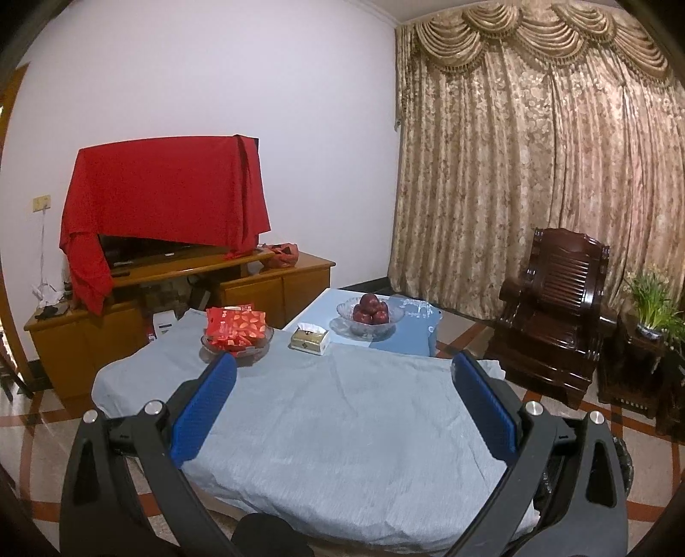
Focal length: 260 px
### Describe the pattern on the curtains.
The curtains have a floral-looking pattern in beige and brown tones.

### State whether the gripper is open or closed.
It is open.

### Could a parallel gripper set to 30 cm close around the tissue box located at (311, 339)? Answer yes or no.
Yes.

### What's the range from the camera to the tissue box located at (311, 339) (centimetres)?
Around 87.8 cm.

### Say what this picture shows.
An open gripper with blue pads faces a cloth-covered table holding bowls and a tissue box, in a room with a red-draped television, a dark wooden chair, a potted plant and long curtains.

